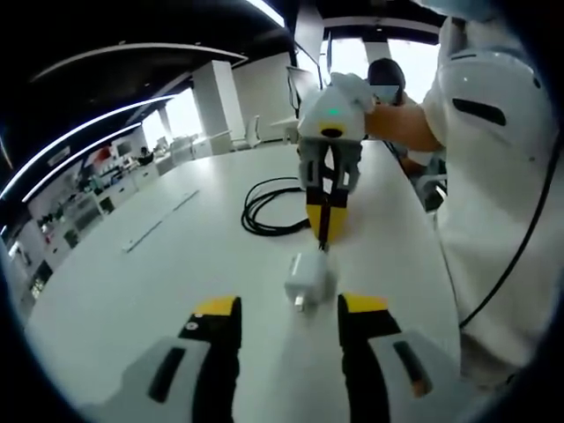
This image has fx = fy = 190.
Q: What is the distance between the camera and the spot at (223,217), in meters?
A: The camera is 0.358 meters from the spot at (223,217).
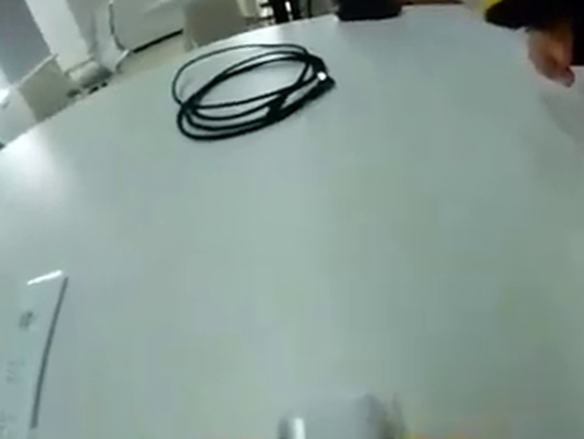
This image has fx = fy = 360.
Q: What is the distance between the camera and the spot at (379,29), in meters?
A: The camera is 0.422 meters from the spot at (379,29).
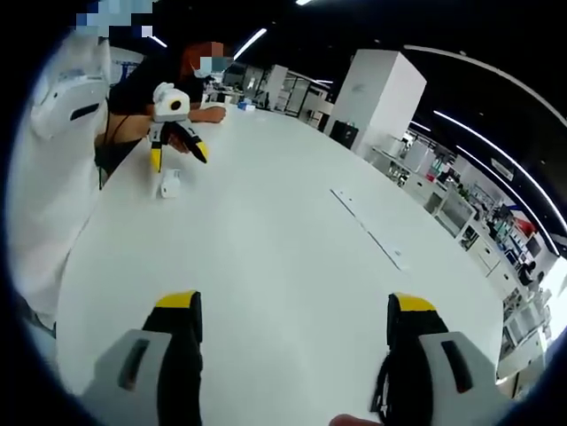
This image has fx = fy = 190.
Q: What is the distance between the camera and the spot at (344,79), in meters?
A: The camera is 3.061 meters from the spot at (344,79).
